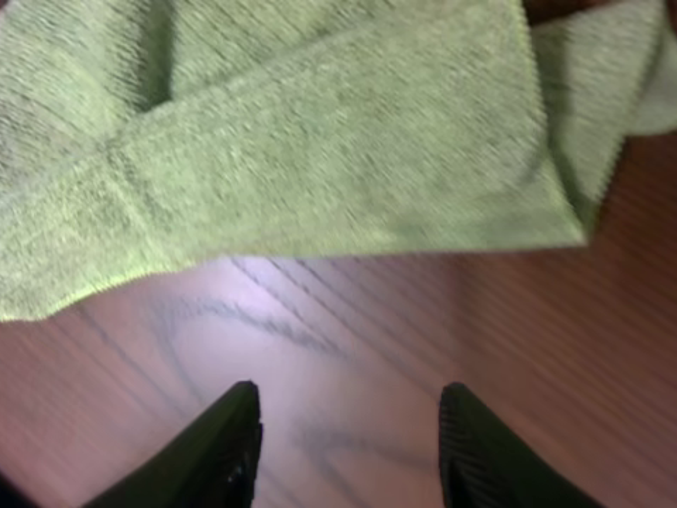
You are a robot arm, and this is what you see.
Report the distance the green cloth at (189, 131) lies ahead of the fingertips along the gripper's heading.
Approx. 9cm.
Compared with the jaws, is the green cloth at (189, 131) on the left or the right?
My answer: left.
